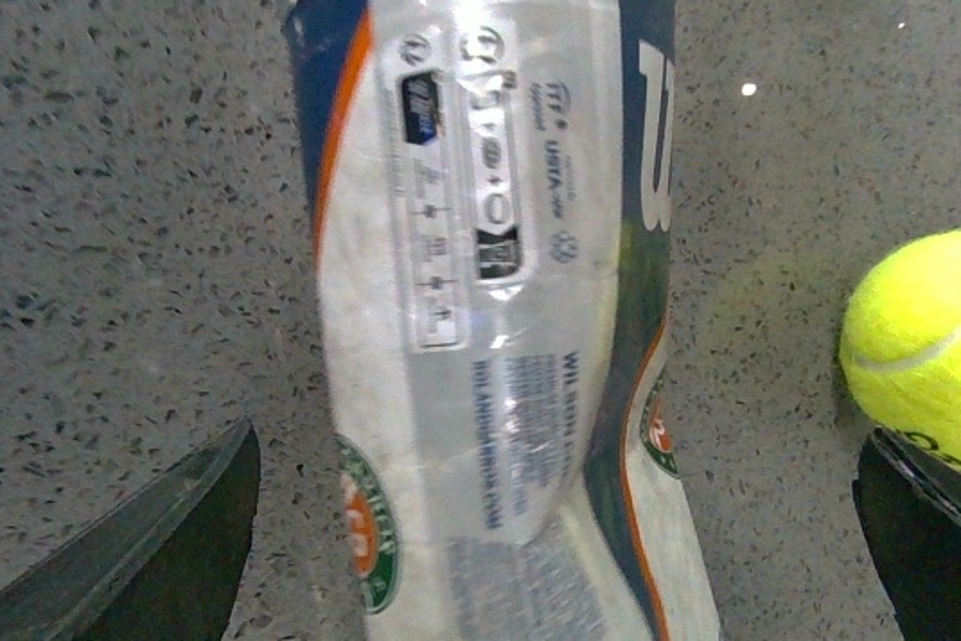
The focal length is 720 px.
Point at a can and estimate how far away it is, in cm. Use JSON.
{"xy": [482, 38], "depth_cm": 9.4}
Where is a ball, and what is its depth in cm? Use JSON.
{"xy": [952, 322], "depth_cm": 18.0}
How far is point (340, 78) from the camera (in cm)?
9.9
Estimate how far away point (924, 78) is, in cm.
25.6
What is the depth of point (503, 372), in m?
0.098
